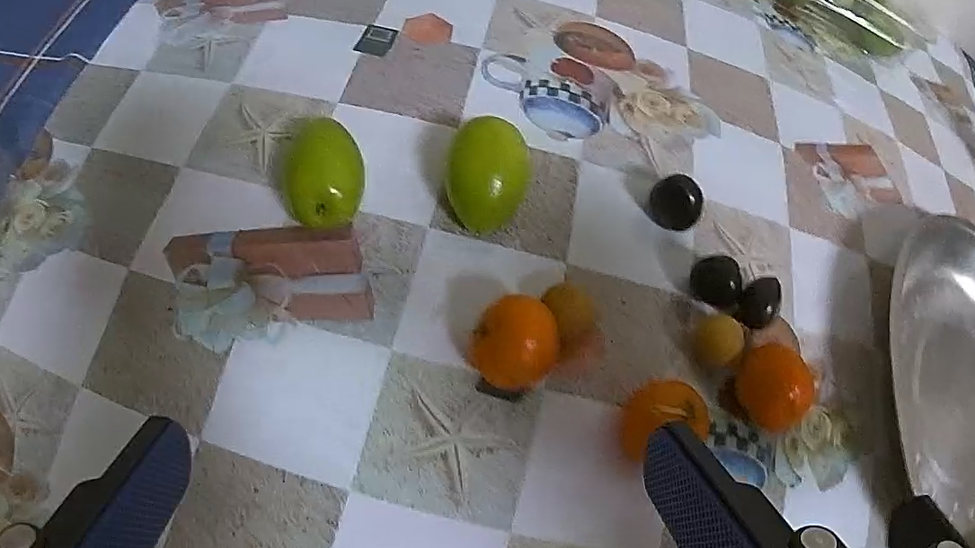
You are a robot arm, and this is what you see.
Q1. Any idea how wide the orange at pixel (515, 347) is (millimeters)? Just the number.
A1. 36

Q2. What gripper opening do I need for the green oval fruit at pixel (490, 168) (millimeters)? Just the number.
A2. 38

Q3. How much does the green oval fruit at pixel (490, 168) measure along its longest side (millimeters)? Just the number.
A3. 54

